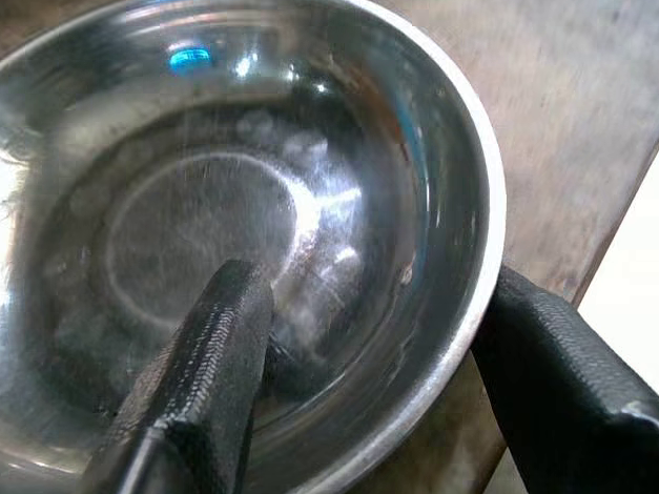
(1) Does the point at 470,104 lie farther from the camera than the dish @ 203,182? Answer in JSON.
Solution: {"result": false}
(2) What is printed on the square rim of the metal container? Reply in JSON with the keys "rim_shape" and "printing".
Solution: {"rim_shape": "curved and round, not square", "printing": "none visible"}
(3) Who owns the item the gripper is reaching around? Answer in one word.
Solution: Unknown
(4) What is the depth value of the point at 14,59, in meters? No need to be exact. Answer in JSON.
Solution: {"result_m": 0.13}
(5) Could you estimate how far the point at 251,289 is from the camera, in meters? No need to be exact. Answer in JSON.
Solution: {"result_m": 0.08}
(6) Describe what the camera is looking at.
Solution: A shiny, round metal bowl sits on a brownish, worn-looking surface, with a plain white area at the right edge. Two dark gripper fingers with textured surfaces reach in from the bottom, one over the inside of the bowl and the other outside its rim. Bright reflections show on the bowl's inner surface.
